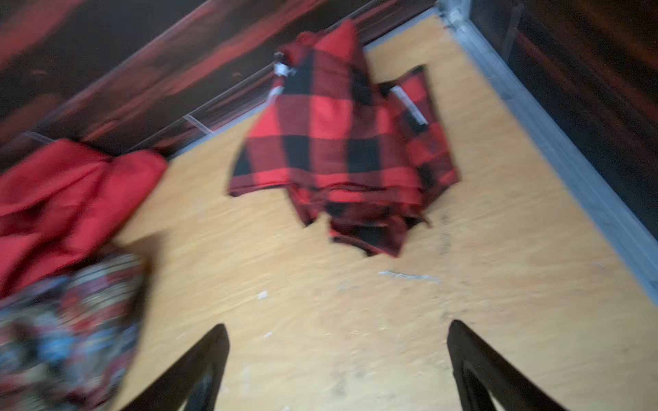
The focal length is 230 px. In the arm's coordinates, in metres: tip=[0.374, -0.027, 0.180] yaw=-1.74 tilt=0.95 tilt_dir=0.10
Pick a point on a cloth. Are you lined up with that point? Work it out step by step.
Cloth: at (343, 143)
Where the gripper would land if it went straight down: (385, 321)
Error right in the image ~ -0.015 m
Error up in the image ~ 0.156 m
Image right, in the arm's axes = (cos(yaw), sin(yaw)) = (cos(-1.74), sin(-1.74)) = (-0.168, -0.986)
Image up, in the arm's axes = (-sin(yaw), cos(yaw)) = (0.986, -0.168)
Move = error right * image right + error up * image up = -0.015 * (-0.168, -0.986) + 0.156 * (0.986, -0.168) = (0.156, -0.011) m
Goal = tip + move = (0.374, -0.027) + (0.156, -0.011) = (0.530, -0.038) m
Distance to move = sqrt(0.156**2 + (-0.011)**2) = 0.156 m
Lined up (within 0.02 m)? 0.156 >= 0.02, so no
